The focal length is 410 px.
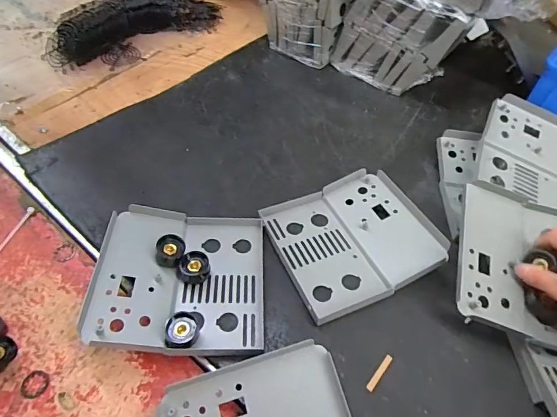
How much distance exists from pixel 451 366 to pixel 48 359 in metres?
0.393

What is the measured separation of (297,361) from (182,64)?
21.39 inches

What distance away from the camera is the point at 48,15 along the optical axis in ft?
2.501

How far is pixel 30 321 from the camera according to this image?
43.1cm

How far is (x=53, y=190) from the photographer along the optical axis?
1.646 feet

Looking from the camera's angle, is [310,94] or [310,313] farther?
[310,94]

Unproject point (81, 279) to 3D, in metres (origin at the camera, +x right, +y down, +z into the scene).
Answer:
(-0.220, 0.078, 0.462)

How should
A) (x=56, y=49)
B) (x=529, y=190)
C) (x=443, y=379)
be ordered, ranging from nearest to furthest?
(x=443, y=379)
(x=529, y=190)
(x=56, y=49)

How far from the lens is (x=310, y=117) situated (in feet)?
2.115

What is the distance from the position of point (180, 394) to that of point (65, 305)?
16.5 cm

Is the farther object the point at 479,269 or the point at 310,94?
the point at 310,94

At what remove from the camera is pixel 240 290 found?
44.9 centimetres

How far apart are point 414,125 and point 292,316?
37.8 cm

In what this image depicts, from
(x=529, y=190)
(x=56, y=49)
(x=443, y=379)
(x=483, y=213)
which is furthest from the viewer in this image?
(x=56, y=49)

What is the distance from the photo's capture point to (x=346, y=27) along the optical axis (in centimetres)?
67.2

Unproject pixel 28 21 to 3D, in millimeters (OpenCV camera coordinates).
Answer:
(-476, -359, 744)

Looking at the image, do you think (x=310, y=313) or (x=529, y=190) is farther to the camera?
(x=529, y=190)

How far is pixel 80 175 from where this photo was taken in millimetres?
507

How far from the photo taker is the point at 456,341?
42.6 cm

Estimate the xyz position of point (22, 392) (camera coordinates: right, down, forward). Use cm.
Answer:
(-23.9, 17.0, 39.8)

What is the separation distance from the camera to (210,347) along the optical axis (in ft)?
1.342

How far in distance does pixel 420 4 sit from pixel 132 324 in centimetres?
56.1

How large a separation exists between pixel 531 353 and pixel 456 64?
54.9 cm
